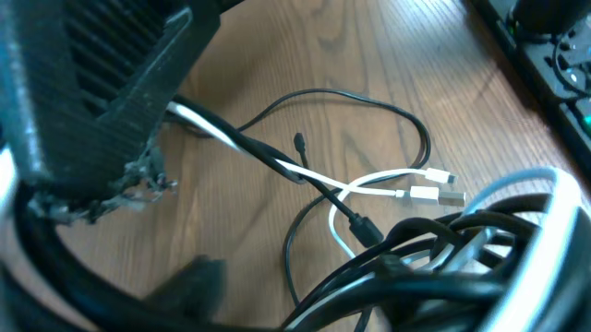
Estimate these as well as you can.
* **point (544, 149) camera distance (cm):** 29.2
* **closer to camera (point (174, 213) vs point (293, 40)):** point (174, 213)
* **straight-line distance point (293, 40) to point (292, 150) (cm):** 18.2
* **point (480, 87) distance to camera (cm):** 33.6
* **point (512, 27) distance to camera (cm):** 32.8
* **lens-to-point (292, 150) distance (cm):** 34.9
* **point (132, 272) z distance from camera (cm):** 32.3
